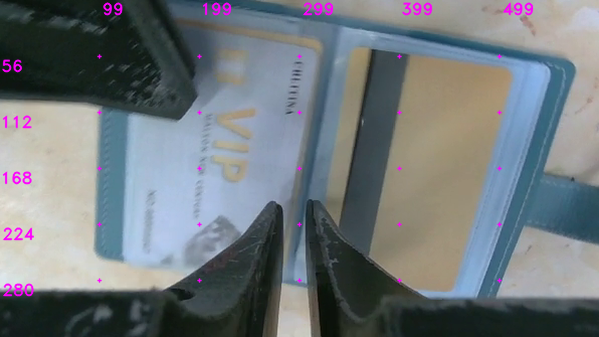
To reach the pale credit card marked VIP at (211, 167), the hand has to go left.
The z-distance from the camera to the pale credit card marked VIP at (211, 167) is 152 millimeters.
